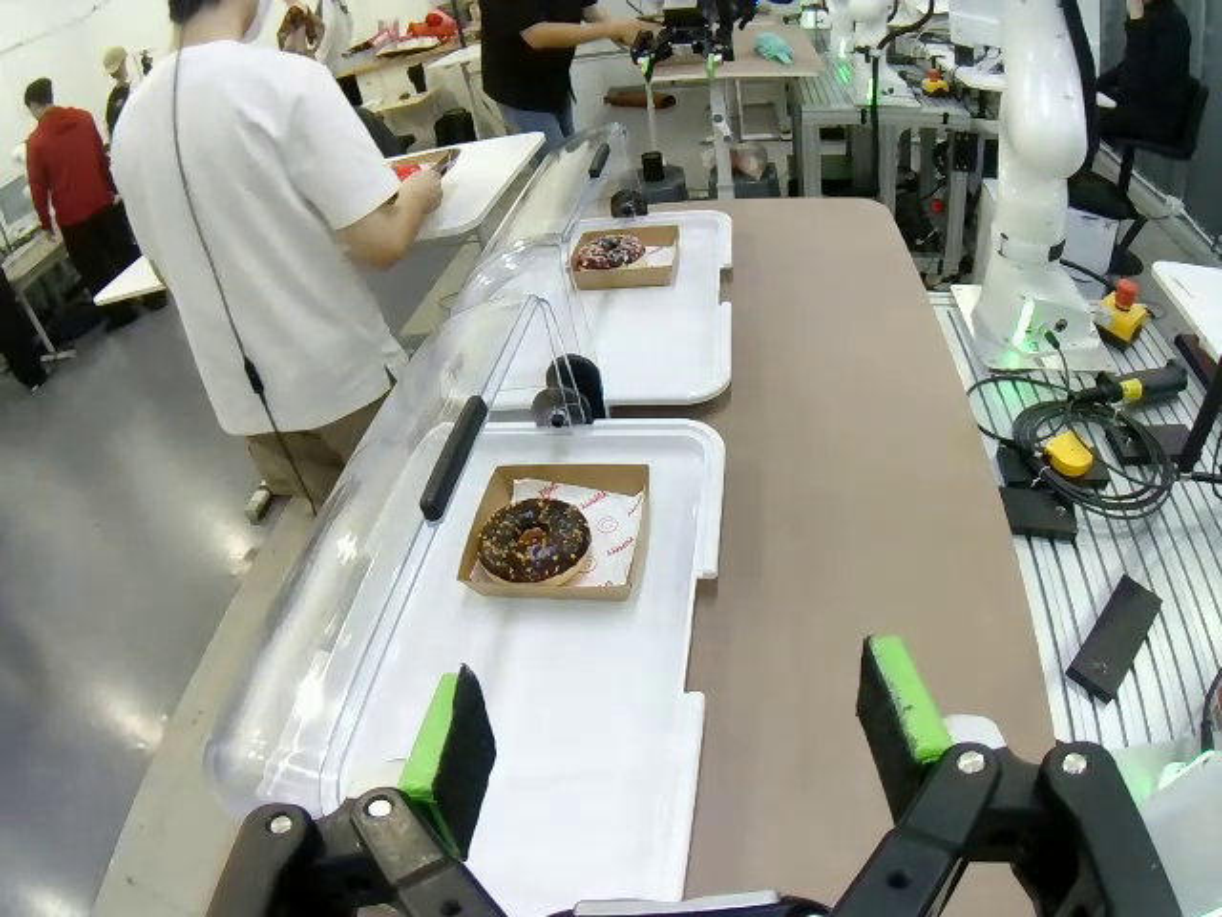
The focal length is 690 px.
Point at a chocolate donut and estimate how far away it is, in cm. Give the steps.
Pixel: (537, 539)
Opposite edges: (480, 541), (590, 541)
Size in the image = 590 - 480 = 110 px
Actual size ≈ 9.0 cm
Depth = focal length · actual size / size in the image = 690 · 9.0 / 110 = 56.5 cm
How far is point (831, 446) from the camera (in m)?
0.625
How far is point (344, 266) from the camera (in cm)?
93.8
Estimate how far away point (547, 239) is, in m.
0.604
